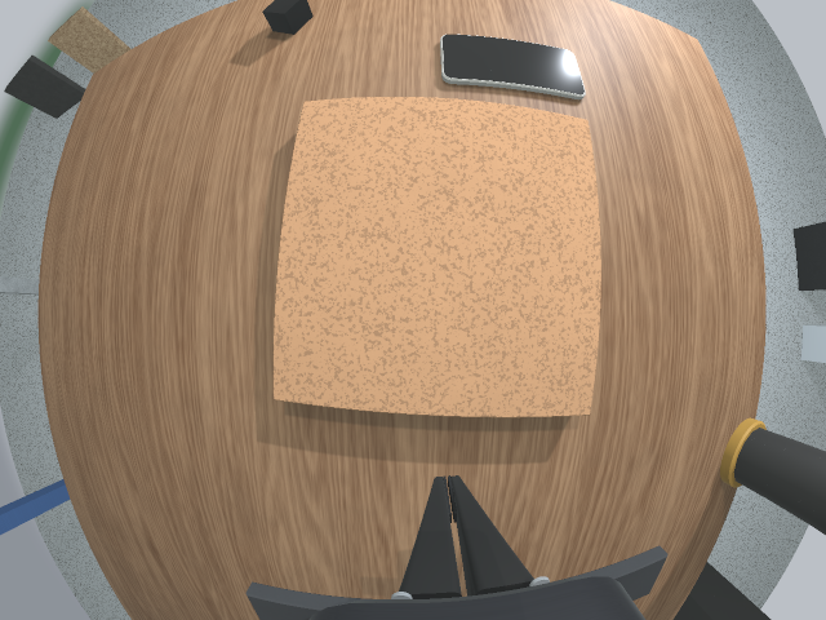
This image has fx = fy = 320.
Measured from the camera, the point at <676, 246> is 24 cm away.
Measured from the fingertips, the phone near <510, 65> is 34 cm away.
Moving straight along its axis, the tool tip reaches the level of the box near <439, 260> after 8 cm.
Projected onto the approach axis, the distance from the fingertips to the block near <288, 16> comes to 10 cm.
